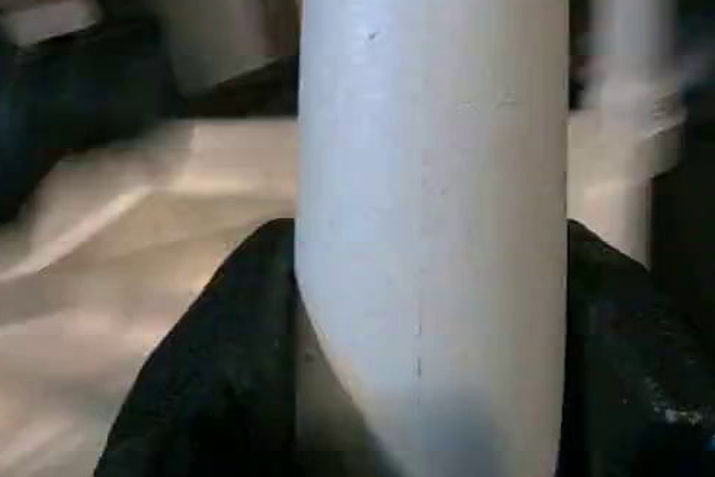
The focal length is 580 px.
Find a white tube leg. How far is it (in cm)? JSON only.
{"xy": [430, 220], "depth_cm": 7.2}
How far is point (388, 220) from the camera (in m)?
0.072
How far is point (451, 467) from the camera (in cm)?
7.3
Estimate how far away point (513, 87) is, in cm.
7.2
